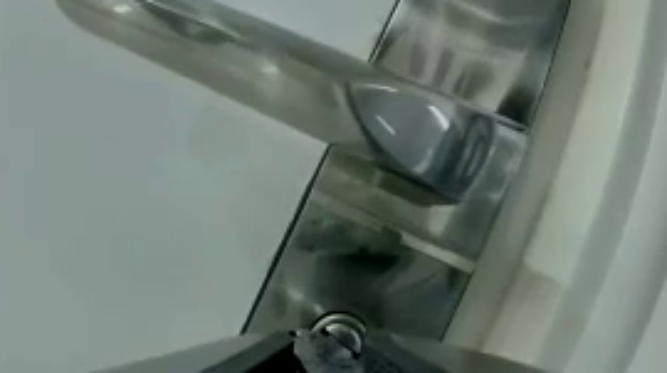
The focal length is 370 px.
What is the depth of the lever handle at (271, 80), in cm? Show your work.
True span: about 1.9 cm
Opposite edges: (259, 112), (292, 32)
Span in the image = sqrt((292 - 259)^2 + (112 - 32)^2) = 87 px
Distance from the camera = focal length * true span / span in the image = 370 * 1.9 / 87 = 8.1 cm
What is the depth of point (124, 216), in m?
0.148
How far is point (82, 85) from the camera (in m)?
0.162
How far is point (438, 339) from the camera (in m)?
0.115
